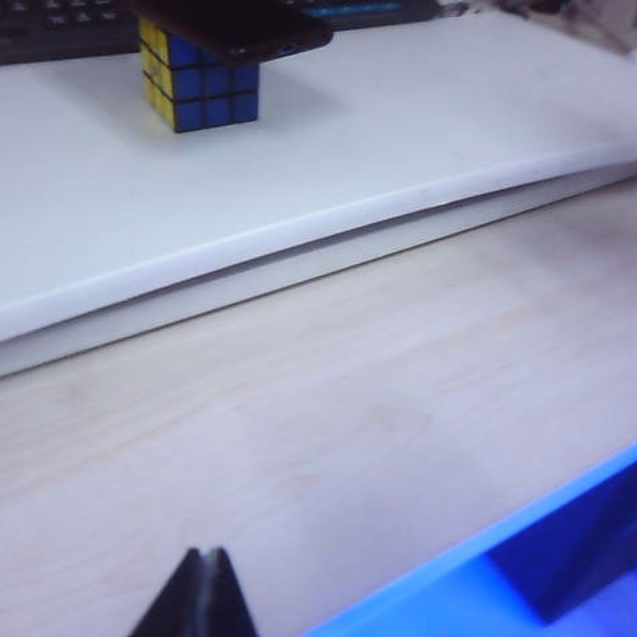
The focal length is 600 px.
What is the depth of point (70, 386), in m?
0.294
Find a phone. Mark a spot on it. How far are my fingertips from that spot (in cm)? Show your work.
Where the fingertips would meet: pixel (209, 561), depth: about 9.5 cm
Phone: pixel (244, 32), depth: about 32.0 cm
Ahead = object depth - fingertip depth = 32.0 - 9.5 = 22.5 cm
Right of the fingertips: about -0.3 cm
Down from the fingertips: about -19.0 cm
Distance = sqrt(ahead^2 + right^2 + down^2) = sqrt(22.5^2 + (-0.3)^2 + (-19.0)^2) = 29.5 cm
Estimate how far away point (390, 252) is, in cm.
38.0
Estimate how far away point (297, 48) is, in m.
0.323
